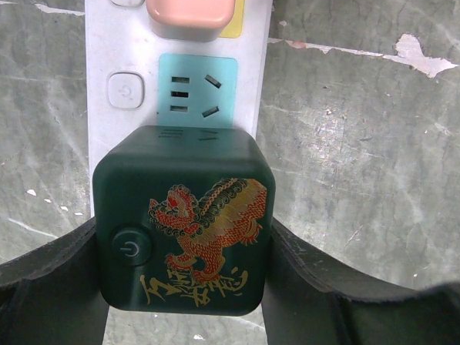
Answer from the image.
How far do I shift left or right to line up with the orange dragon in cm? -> right by 0.9
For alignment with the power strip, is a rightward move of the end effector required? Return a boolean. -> false
